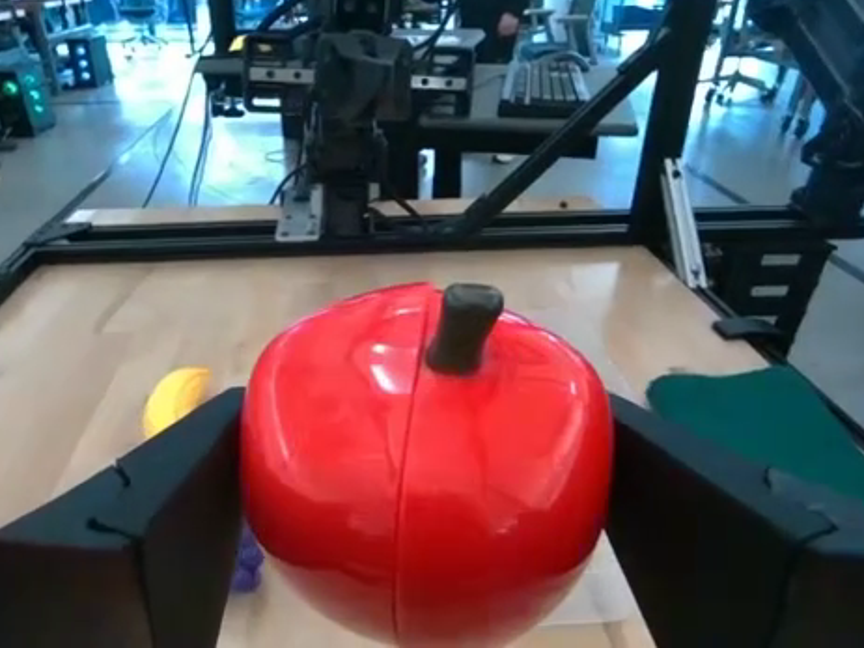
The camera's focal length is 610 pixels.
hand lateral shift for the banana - left: 15.6 cm
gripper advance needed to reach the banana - 29.9 cm
